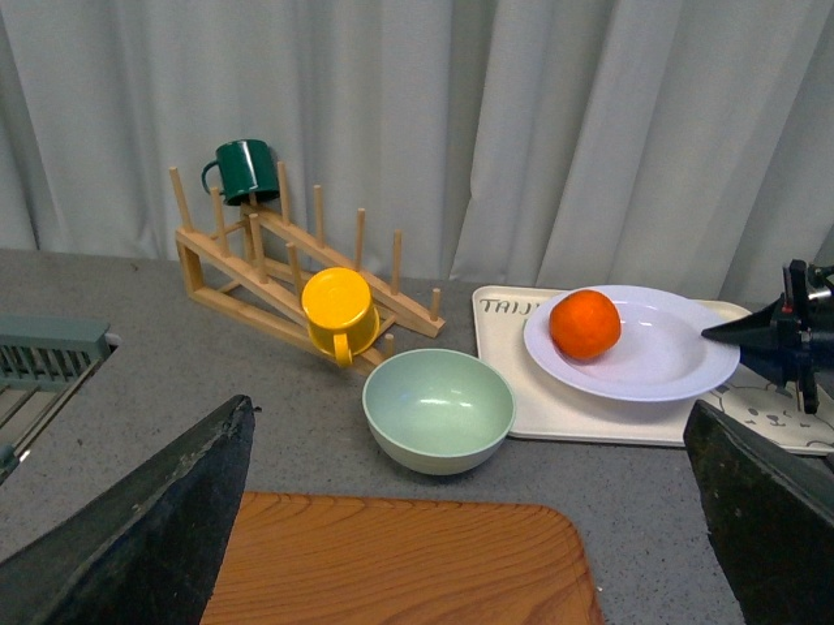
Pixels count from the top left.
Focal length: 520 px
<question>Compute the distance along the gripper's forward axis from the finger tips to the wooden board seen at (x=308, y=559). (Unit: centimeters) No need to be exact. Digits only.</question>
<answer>16</answer>
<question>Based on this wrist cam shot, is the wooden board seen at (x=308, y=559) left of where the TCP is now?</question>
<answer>yep</answer>
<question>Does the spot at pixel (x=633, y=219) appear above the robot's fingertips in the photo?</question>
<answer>yep</answer>
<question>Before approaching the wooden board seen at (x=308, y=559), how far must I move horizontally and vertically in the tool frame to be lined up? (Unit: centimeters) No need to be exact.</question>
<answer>left 9, down 27</answer>
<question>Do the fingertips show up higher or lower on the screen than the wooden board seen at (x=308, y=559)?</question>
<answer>higher</answer>
